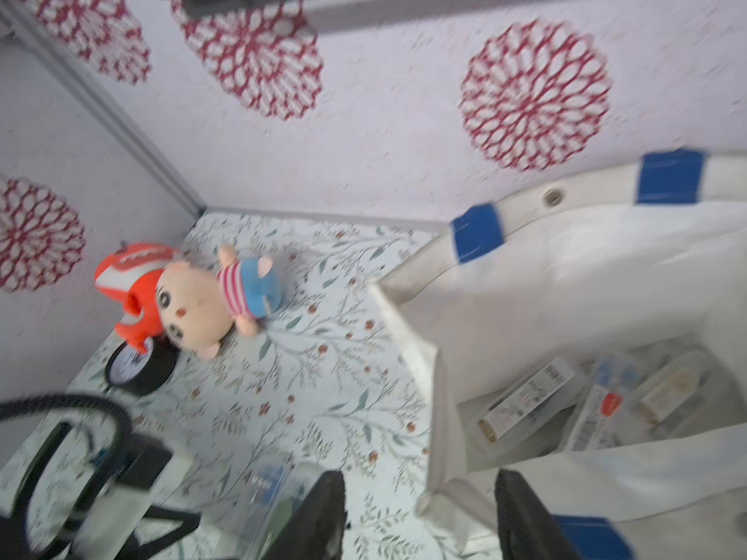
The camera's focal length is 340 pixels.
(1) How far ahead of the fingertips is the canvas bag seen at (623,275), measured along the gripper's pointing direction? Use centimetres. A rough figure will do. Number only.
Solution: 22
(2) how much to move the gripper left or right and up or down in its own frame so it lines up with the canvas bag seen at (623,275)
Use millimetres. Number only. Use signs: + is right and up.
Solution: [180, -32]
